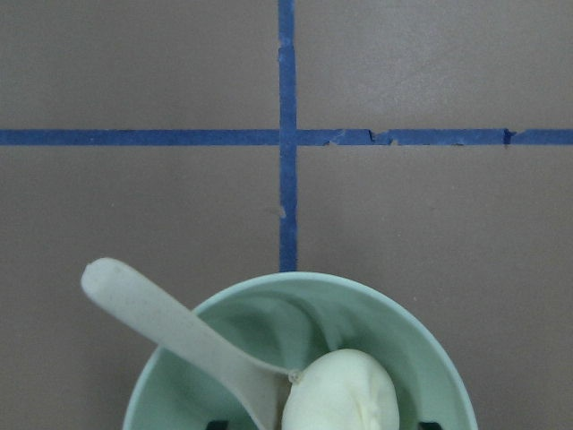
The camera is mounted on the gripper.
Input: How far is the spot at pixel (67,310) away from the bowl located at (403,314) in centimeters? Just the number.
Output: 17.3
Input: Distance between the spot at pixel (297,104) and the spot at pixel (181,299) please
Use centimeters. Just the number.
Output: 12.8
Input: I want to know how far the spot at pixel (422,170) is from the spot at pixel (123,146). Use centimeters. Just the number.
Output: 17.1
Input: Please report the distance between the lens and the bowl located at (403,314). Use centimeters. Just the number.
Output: 16.3
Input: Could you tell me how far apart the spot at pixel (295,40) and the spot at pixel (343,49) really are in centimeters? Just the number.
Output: 3.0
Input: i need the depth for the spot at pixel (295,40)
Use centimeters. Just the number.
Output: 24.9
